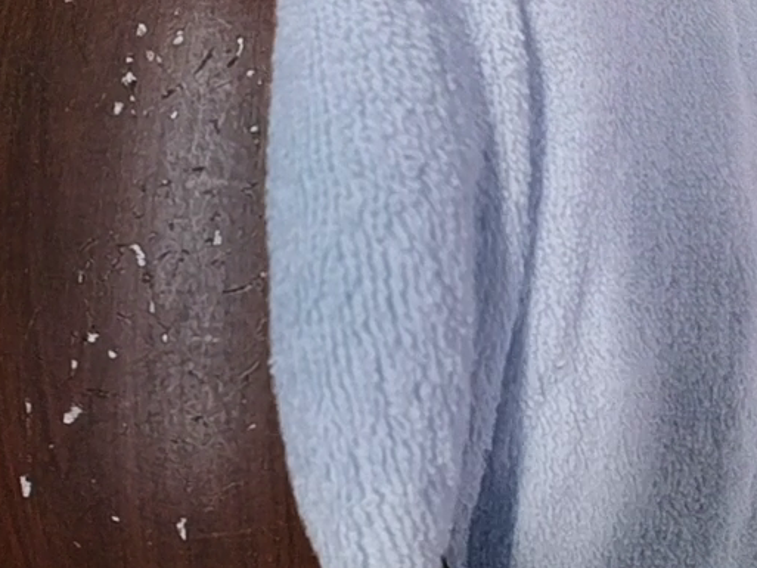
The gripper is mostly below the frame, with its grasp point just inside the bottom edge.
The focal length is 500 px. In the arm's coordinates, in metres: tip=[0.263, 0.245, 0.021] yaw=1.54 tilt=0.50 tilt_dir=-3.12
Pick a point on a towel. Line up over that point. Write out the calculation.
Towel: pixel (555, 185)
Spot straight below the gripper: (385, 544)
Gap right in the picture ~ 0.033 m
Gap up in the picture ~ 0.070 m
Picture right, in the arm's axes = (cos(yaw), sin(yaw)) = (cos(1.54), sin(1.54)) = (0.031, 1.000)
Picture up, in the arm's axes = (-sin(yaw), cos(yaw)) = (-1.000, 0.031)
Move = gap right * picture right + gap up * picture up = 0.033 * (0.031, 1.000) + 0.070 * (-1.000, 0.031) = (-0.069, 0.035) m
Goal = tip + move = (0.263, 0.245) + (-0.069, 0.035) = (0.194, 0.280) m
Distance to move = sqrt((-0.069)**2 + 0.035**2) = 0.077 m
Lined up to begin with (within 0.02 m)? 0.077 >= 0.02, so no
